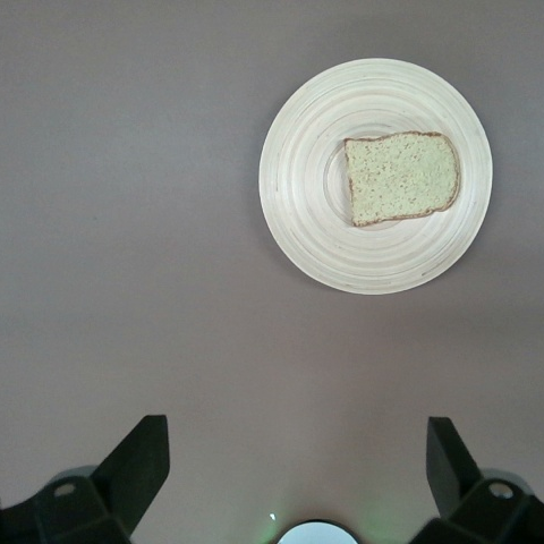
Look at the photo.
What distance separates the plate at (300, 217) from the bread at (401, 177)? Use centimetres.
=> 14.5 cm
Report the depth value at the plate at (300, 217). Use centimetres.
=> 60.6 cm
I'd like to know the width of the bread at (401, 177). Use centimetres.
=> 14.0 cm
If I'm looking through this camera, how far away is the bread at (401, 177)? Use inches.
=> 22.7 in
